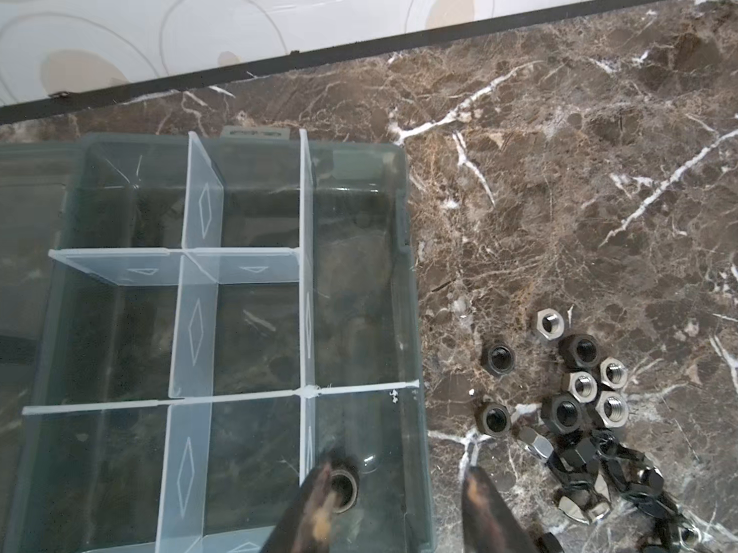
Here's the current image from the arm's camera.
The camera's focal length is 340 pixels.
Which of the image's two halves, right or left, should you print if you want the silver nut seen at [580, 383] out of the print?
Answer:
Left.
If the gripper's shell got scuffed by the silver nut seen at [580, 383], which side, right or left in the camera's view, would the scuff most likely be on?
Answer:
Right.
